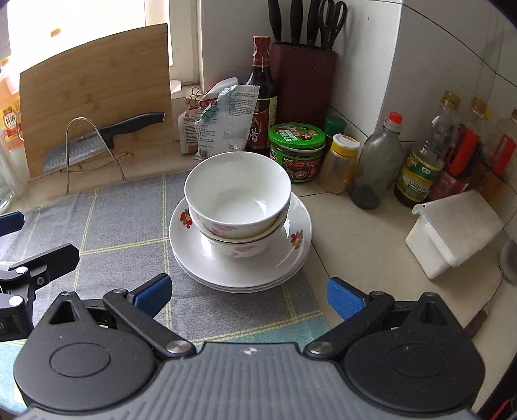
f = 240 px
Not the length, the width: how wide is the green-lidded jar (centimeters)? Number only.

9.4

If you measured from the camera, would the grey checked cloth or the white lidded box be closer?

white lidded box

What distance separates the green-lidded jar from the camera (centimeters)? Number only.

37.8

